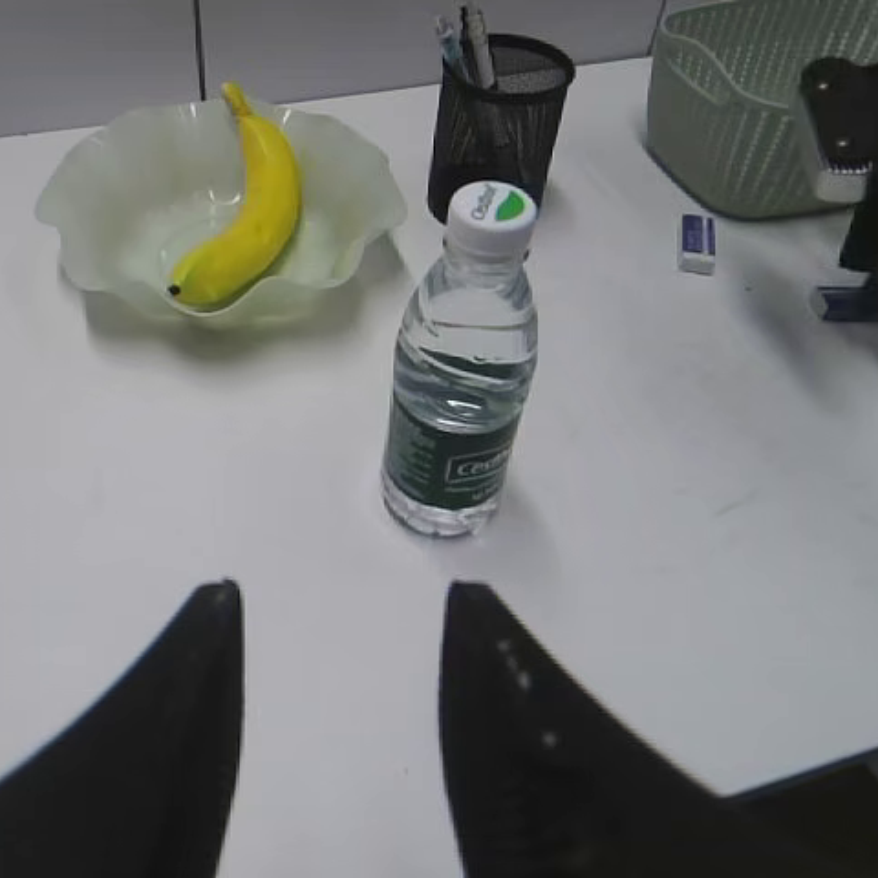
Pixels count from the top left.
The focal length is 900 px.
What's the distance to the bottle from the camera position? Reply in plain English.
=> Estimated at 14.3 in.
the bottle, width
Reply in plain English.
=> Roughly 2.2 in.
